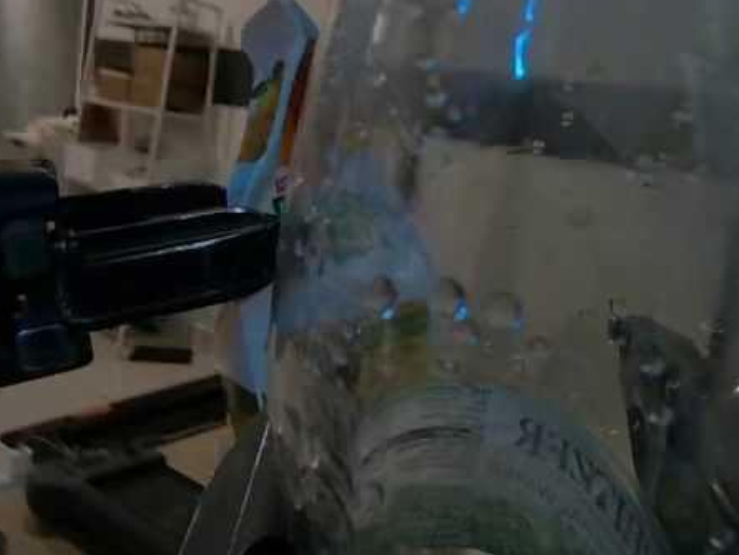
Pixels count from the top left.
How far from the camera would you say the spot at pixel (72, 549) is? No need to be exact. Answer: 49 centimetres
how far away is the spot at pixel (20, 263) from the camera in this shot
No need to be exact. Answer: 19 centimetres
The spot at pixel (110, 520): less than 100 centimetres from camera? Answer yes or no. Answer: yes
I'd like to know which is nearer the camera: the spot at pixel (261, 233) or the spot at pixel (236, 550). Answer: the spot at pixel (236, 550)
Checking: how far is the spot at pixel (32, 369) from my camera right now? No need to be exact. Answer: 19 centimetres
